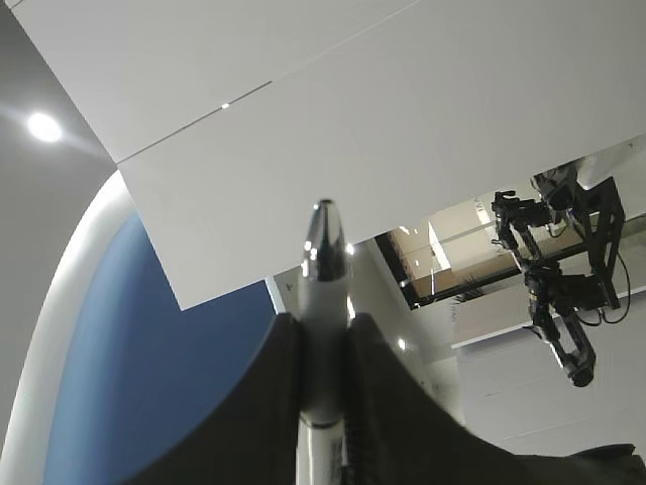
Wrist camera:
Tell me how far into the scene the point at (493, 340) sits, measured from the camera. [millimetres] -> Around 3767 mm.
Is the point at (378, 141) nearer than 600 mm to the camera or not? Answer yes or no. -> No
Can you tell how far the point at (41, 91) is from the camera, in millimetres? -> It's 2821 mm away.
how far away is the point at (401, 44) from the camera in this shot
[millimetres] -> 1057 mm.
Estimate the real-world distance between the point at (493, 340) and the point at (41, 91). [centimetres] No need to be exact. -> They're about 343 cm apart.
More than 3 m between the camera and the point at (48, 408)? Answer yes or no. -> No
